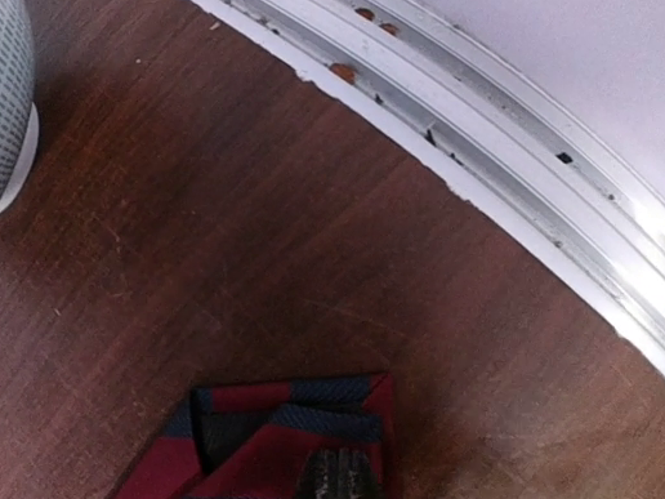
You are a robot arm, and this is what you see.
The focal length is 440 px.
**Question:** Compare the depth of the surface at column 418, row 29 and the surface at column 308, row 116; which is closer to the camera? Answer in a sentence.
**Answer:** For the surface at column 418, row 29 versus the surface at column 308, row 116, closer to the camera is the surface at column 308, row 116.

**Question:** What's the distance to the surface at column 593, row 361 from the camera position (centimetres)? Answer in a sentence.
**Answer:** From the lens, the surface at column 593, row 361 is about 9.8cm away.

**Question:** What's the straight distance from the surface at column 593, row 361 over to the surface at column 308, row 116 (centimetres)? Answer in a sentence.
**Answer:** The surface at column 308, row 116 lies at a distance from the surface at column 593, row 361 of about 9.9cm.

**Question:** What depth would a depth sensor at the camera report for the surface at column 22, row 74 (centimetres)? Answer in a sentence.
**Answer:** The z-distance from the camera to the surface at column 22, row 74 is 8.1cm.

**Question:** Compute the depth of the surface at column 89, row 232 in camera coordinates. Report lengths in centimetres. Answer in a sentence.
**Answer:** Measured from the camera, the surface at column 89, row 232 is 11.5cm away.

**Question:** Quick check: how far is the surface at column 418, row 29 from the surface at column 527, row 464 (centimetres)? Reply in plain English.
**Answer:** Straight-line distance, the surface at column 418, row 29 to the surface at column 527, row 464: 15.9cm.

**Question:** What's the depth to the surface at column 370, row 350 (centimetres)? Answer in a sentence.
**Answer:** The range from the camera to the surface at column 370, row 350 is 10.4cm.

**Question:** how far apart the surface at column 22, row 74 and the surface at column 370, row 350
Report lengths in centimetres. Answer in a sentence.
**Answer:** The surface at column 22, row 74 and the surface at column 370, row 350 sit about 10.9cm from each other.

